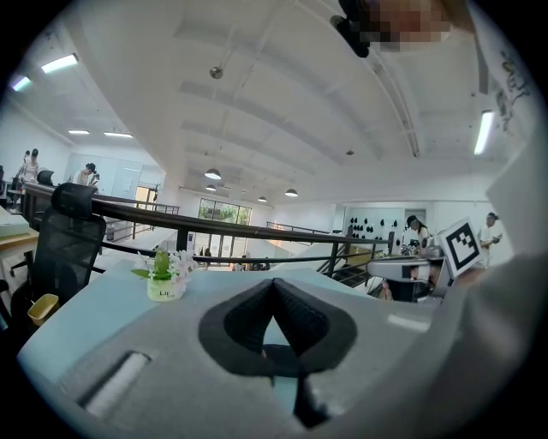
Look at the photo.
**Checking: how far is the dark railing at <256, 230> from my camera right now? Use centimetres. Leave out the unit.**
86.6

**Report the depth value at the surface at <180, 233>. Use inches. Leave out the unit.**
25.3

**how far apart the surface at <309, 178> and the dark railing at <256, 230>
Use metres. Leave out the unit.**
5.939

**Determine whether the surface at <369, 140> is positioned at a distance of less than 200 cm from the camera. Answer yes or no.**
No.

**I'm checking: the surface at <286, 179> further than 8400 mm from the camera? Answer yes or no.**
No.

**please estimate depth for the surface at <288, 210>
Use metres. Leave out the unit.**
6.887

